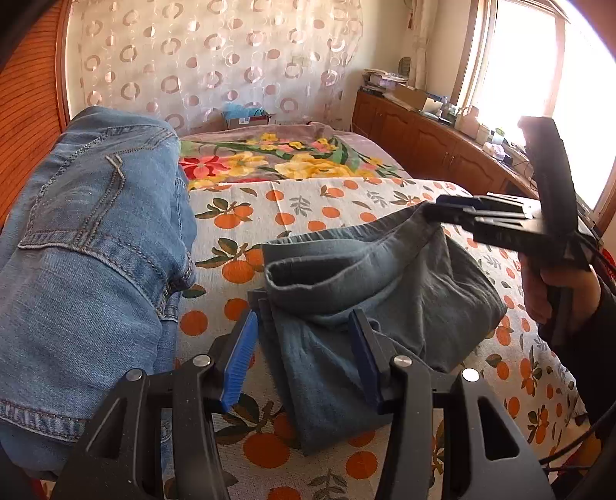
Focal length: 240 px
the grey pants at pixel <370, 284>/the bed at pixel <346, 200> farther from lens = the bed
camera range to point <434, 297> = 162mm
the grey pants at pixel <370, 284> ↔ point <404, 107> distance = 1817mm
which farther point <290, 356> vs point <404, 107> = point <404, 107>
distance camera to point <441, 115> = 1319mm
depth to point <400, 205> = 292mm
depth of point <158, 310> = 100mm
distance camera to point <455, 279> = 176mm
